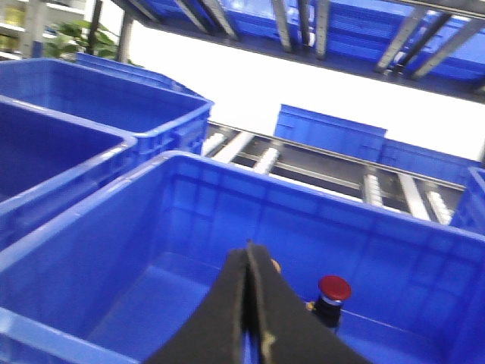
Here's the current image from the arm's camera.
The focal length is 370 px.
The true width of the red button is 3.5 cm.
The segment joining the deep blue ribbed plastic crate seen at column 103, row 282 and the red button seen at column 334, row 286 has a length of 25.0 cm.
